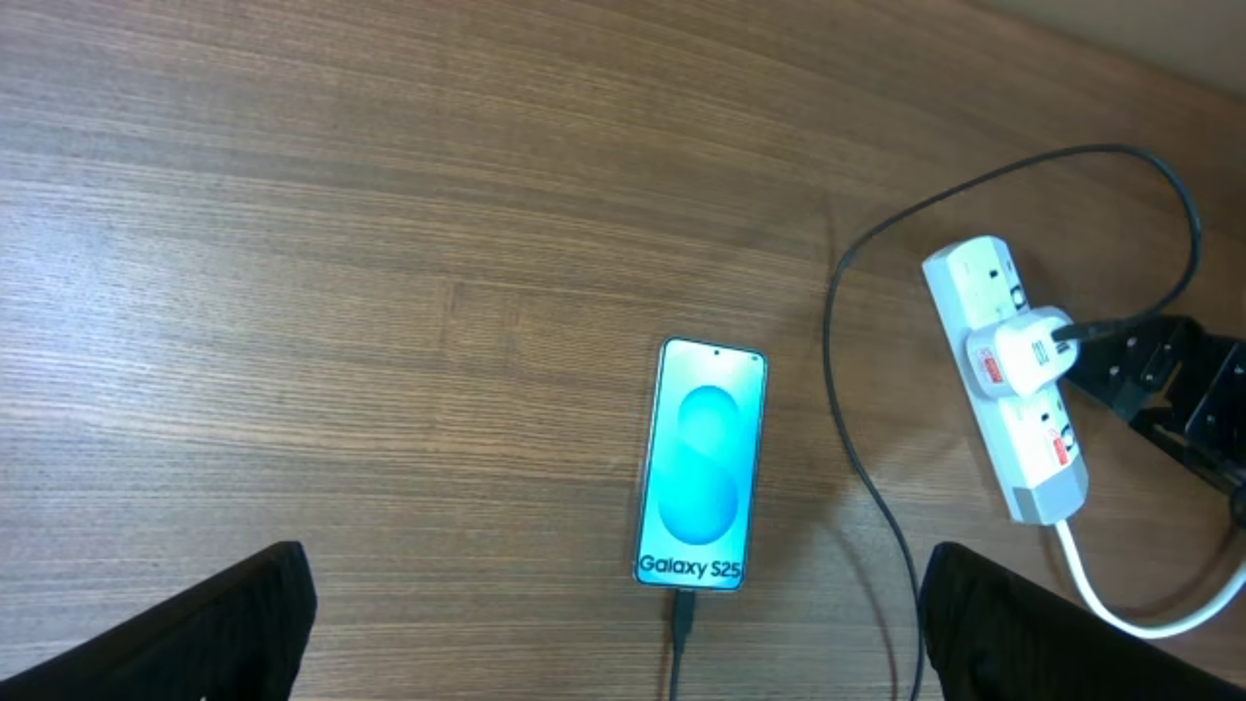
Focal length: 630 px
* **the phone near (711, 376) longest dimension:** 5.7 in
